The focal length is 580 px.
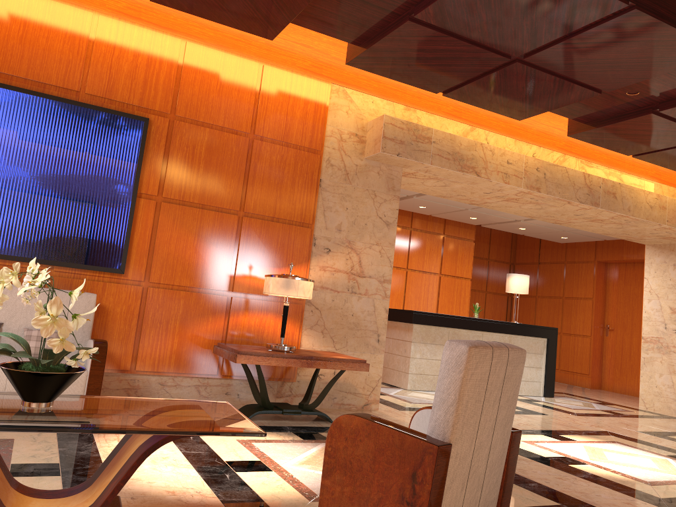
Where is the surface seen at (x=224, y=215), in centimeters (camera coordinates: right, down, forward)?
(-112, -14, 573)

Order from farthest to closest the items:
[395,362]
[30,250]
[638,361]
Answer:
[638,361] → [395,362] → [30,250]

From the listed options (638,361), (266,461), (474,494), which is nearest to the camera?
(474,494)

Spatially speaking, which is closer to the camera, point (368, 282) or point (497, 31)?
point (497, 31)

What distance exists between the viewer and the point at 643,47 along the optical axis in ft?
14.8

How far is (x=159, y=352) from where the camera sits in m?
5.37

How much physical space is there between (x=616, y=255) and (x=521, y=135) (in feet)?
19.2

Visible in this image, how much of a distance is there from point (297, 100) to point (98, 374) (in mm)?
3328

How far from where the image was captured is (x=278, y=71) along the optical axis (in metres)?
6.10

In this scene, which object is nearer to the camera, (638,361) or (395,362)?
(395,362)

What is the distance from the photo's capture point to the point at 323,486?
251 cm

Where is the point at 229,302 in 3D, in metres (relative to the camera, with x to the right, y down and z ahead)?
(-1.06, 0.70, 5.72)

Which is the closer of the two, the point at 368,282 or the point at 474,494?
the point at 474,494

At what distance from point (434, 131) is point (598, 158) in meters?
3.11

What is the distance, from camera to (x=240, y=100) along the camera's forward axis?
19.3 ft

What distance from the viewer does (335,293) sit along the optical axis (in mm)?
6275

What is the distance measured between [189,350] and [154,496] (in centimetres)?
260

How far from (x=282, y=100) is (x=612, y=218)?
507cm

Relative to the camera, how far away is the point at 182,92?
18.5ft

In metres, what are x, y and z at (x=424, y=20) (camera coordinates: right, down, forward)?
(0.66, -1.60, 4.46)

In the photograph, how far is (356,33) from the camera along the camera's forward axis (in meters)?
5.01

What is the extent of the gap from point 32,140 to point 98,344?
1.87 m

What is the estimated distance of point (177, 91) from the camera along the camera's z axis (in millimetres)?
5633
